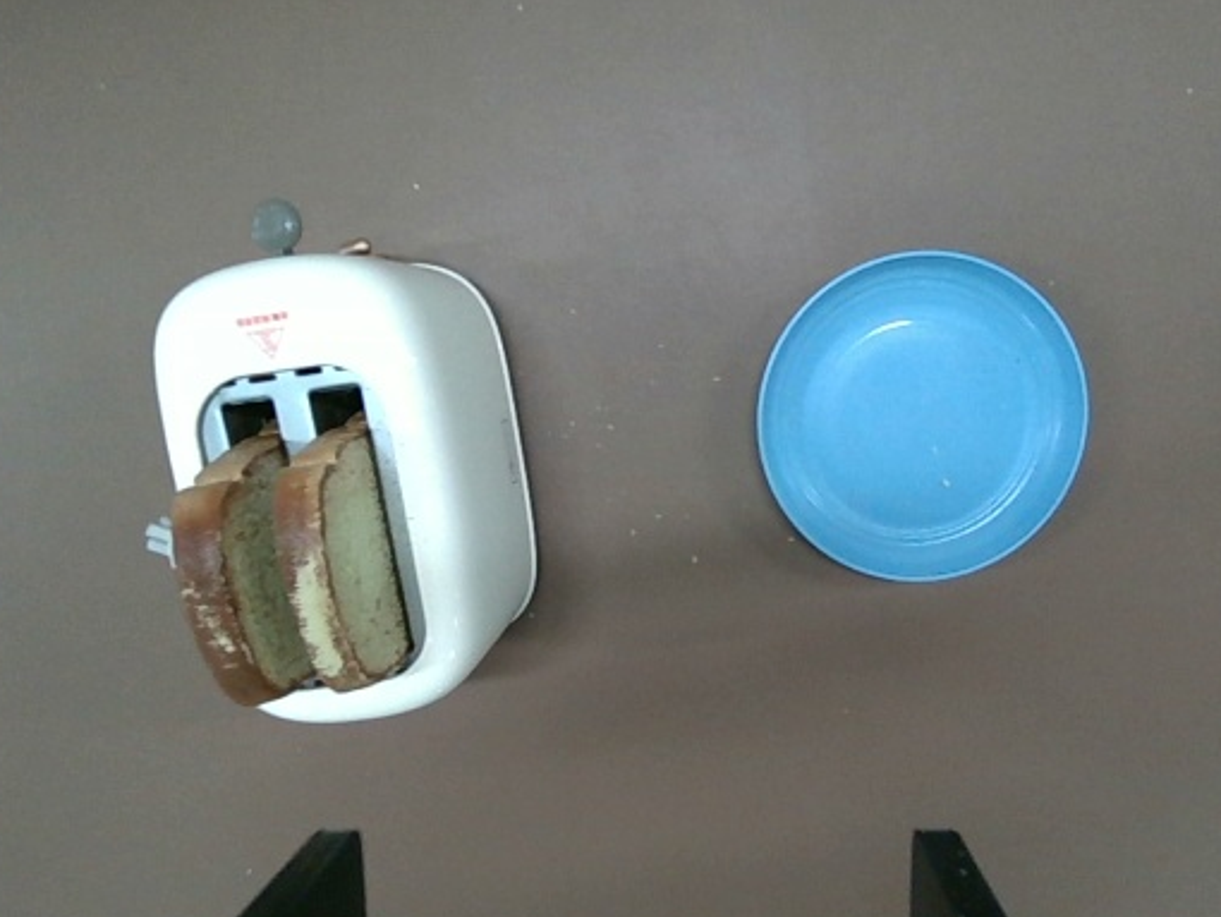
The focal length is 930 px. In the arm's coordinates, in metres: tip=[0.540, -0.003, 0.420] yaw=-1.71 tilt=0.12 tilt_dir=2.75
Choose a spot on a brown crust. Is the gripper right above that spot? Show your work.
Brown crust: at (199, 511)
Going straight down, the gripper lands at: (702, 458)
Gap right in the image ≈ -0.194 m
Gap up in the image ≈ 0.019 m, after correcting for the viewing angle (in raw pixels, the point is below the landing spot)
Image right, in the arm's axes = (cos(yaw), sin(yaw)) = (cos(-1.71), sin(-1.71)) = (-0.139, -0.990)
Image up, in the arm's axes = (-sin(yaw), cos(yaw)) = (0.990, -0.139)
Move = gap right × image right + gap up × image up = -0.194 × (-0.139, -0.990) + 0.019 × (0.990, -0.139) = (0.046, 0.189) m
Target = tip + move = (0.540, -0.003) + (0.046, 0.189) = (0.586, 0.186) m
Length of the move = √(0.046² + 0.189²) = 0.195 m
Lined up (within 0.02 m)? 0.195 ≥ 0.02, so no
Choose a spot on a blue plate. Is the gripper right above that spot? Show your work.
Blue plate: at (922, 415)
Going straight down, the gripper lands at: (702, 458)
Gap right in the image ≈ 0.136 m
Gap up in the image ≈ 0.025 m
Image right, in the arm's axes = (cos(yaw), sin(yaw)) = (cos(-1.71), sin(-1.71)) = (-0.139, -0.990)
Image up, in the arm's axes = (-sin(yaw), cos(yaw)) = (0.990, -0.139)
Move = gap right × image right + gap up × image up = 0.136 × (-0.139, -0.990) + 0.025 × (0.990, -0.139) = (0.006, -0.138) m
Target = tip + move = (0.540, -0.003) + (0.006, -0.138) = (0.546, -0.141) m
Length of the move = √(0.006² + (-0.138)²) = 0.138 m
Lined up (within 0.02 m)? 0.138 ≥ 0.02, so no
